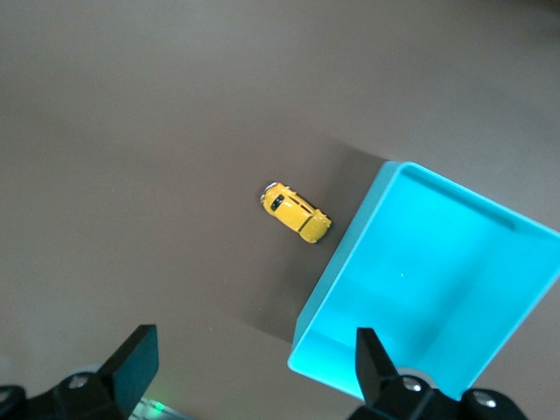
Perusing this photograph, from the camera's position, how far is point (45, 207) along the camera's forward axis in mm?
524

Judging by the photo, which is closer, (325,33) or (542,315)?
(325,33)

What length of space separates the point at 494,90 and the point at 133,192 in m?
0.527

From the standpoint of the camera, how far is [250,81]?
1.507ft

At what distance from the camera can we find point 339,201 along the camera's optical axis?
49.7 centimetres

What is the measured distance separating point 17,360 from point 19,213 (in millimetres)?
283

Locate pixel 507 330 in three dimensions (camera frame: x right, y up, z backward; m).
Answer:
(0.285, -0.151, -0.424)

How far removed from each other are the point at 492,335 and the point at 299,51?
45.4 centimetres

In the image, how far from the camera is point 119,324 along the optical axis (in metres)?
0.572

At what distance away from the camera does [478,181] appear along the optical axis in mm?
478

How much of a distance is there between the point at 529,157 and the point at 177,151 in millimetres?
496

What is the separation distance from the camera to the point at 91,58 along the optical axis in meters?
0.462

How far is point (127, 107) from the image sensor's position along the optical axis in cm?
47.7

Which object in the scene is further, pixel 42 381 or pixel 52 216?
pixel 42 381

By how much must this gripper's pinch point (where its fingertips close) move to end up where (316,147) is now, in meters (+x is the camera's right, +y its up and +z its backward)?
(0.059, 0.150, -0.315)

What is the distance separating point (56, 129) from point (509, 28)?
632mm

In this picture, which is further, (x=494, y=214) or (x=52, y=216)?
(x=52, y=216)

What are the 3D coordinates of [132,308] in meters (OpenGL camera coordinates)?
(-0.250, -0.162, -0.563)

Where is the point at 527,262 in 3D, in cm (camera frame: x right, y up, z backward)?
(32.5, -6.7, -44.4)

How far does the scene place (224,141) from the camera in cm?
48.3

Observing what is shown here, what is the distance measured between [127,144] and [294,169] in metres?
0.246

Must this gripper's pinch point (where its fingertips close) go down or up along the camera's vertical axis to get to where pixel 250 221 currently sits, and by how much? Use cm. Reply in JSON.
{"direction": "up", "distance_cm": 4.4}

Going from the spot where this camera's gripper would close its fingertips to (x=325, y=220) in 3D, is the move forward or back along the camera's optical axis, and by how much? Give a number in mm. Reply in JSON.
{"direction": "forward", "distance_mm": 322}

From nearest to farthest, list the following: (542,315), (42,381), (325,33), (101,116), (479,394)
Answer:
(479,394) → (325,33) → (101,116) → (542,315) → (42,381)

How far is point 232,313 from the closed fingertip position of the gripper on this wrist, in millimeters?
411

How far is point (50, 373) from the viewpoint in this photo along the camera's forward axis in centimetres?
60.8

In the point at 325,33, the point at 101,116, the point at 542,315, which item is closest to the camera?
the point at 325,33
